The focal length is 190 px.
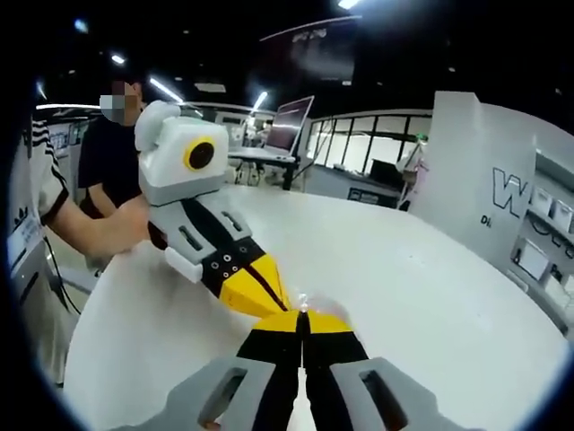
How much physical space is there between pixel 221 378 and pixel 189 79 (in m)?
5.587

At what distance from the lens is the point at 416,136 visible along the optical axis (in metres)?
3.088

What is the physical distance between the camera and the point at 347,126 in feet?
15.635

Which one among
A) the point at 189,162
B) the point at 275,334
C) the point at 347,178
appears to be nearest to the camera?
the point at 275,334

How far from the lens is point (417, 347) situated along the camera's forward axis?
6.45 inches

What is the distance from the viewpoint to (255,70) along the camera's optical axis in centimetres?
307.5

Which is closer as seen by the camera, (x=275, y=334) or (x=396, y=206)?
(x=275, y=334)

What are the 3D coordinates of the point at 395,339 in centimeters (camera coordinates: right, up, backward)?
(11.8, -14.0, -17.7)

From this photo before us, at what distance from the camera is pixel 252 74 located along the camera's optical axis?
129.01 inches

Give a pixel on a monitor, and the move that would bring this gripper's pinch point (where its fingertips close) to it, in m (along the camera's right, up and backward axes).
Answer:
[291,120], offset (-0.034, 0.469, -0.551)

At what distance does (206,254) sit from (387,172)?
12.504 ft

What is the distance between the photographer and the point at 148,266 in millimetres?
194

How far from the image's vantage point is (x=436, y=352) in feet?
0.497

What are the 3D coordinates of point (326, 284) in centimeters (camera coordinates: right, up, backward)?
(4.1, -8.7, -26.5)

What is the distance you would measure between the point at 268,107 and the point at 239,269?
6.028m

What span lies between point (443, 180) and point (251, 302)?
9.613ft

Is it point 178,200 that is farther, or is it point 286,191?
point 286,191

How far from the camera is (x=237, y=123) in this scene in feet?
16.192
